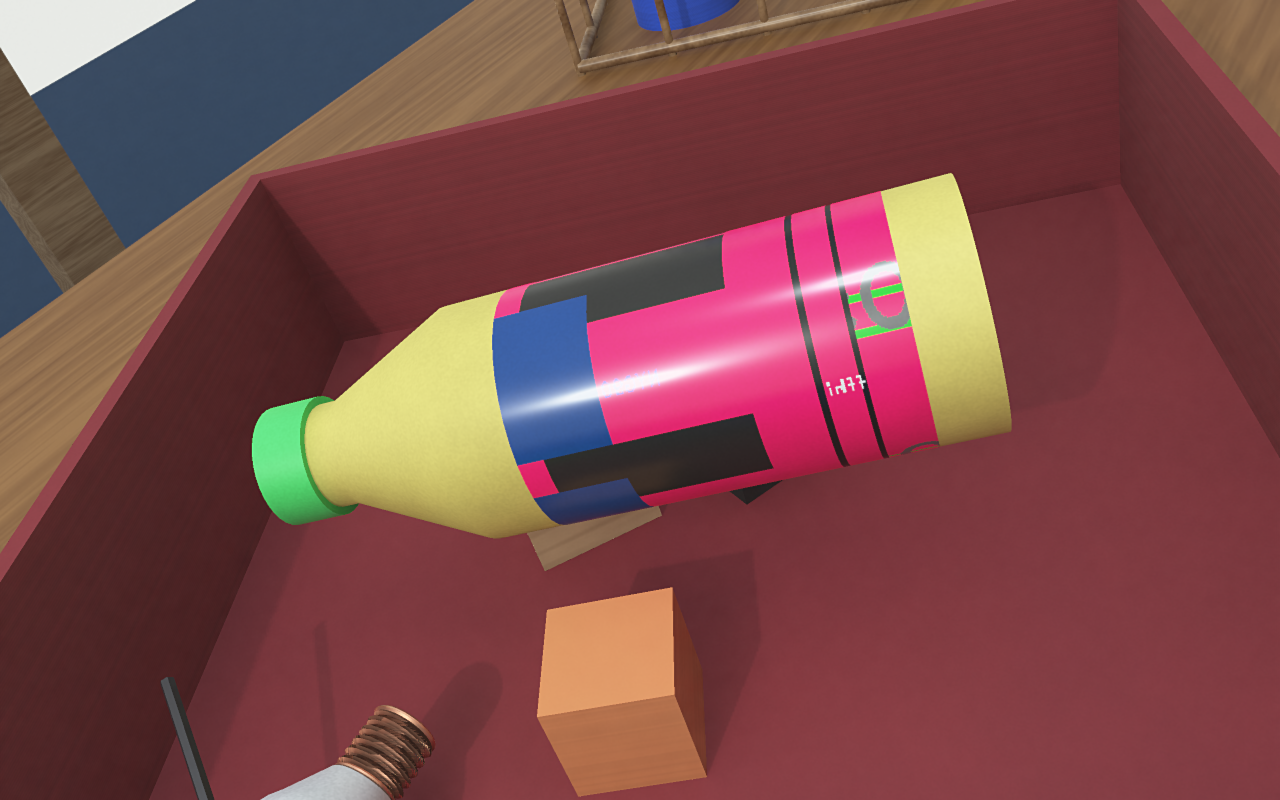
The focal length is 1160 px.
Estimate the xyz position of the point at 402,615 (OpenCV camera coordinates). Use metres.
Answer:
(-0.066, 0.060, 0.321)

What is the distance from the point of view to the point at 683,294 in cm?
23.9

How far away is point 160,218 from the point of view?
3.102 m

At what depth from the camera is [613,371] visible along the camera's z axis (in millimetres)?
239

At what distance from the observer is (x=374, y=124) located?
0.634 meters

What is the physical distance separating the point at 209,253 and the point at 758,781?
0.240 metres

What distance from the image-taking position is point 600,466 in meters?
0.245

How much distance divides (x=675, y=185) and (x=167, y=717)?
230 mm

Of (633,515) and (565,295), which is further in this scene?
(633,515)

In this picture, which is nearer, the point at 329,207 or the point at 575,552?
the point at 575,552

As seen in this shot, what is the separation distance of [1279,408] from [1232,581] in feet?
0.154

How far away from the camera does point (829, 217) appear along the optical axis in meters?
0.241

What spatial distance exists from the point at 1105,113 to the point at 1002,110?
0.033 metres

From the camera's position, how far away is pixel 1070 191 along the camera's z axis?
395mm

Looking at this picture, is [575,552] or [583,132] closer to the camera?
[575,552]

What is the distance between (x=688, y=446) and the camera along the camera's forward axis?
9.48 inches

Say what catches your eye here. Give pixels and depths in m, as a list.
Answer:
- cube (623,693): 0.242 m

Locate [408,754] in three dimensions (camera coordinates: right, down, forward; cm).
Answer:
(-5.2, 7.9, 25.8)
